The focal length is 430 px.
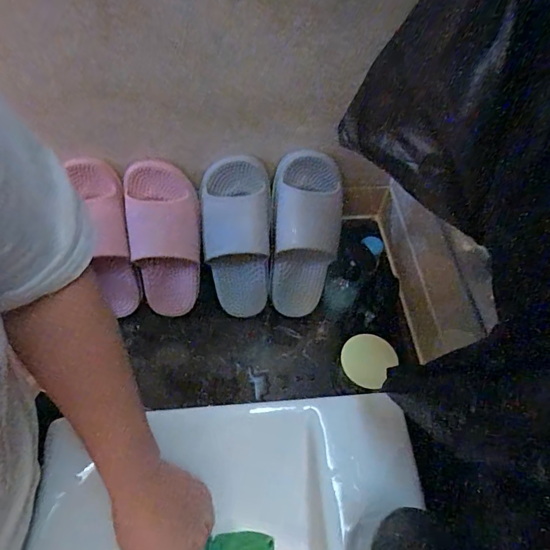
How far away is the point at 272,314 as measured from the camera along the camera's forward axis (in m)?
0.74

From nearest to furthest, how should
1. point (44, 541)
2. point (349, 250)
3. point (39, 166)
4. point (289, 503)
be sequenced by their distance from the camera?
point (39, 166), point (44, 541), point (289, 503), point (349, 250)

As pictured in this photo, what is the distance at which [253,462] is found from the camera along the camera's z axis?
1.762 ft

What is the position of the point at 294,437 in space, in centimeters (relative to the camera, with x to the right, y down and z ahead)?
(2.4, 20.1, 52.9)

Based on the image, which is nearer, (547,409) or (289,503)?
(547,409)

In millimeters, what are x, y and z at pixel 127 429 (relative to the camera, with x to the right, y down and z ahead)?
(-142, 148, 411)

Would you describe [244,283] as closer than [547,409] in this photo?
No

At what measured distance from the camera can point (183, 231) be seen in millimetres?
621

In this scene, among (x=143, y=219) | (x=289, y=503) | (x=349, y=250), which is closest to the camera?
(x=289, y=503)

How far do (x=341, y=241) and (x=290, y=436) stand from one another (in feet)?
1.02

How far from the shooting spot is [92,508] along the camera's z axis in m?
0.49

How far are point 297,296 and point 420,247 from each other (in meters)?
0.23

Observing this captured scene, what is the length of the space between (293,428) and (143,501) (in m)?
0.19

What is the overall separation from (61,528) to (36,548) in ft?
0.09

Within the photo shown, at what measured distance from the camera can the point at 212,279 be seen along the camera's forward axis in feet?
2.20

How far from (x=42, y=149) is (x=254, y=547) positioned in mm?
496

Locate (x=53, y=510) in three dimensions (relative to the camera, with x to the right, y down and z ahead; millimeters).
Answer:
(-243, 258, 470)

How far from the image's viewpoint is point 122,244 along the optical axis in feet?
1.99

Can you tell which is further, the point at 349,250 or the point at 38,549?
the point at 349,250

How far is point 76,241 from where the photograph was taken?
1.093 ft

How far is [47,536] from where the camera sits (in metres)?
0.47

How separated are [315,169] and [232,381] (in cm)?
36.1

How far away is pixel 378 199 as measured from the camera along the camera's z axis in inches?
27.89
